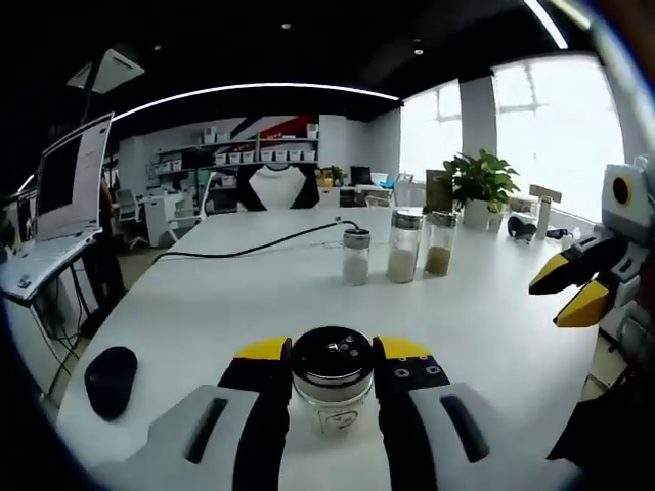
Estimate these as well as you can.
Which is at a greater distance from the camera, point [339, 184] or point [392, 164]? point [392, 164]
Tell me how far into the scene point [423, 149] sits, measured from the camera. about 3.32 m
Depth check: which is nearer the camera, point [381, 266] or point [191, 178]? point [381, 266]
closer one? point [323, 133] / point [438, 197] point [438, 197]
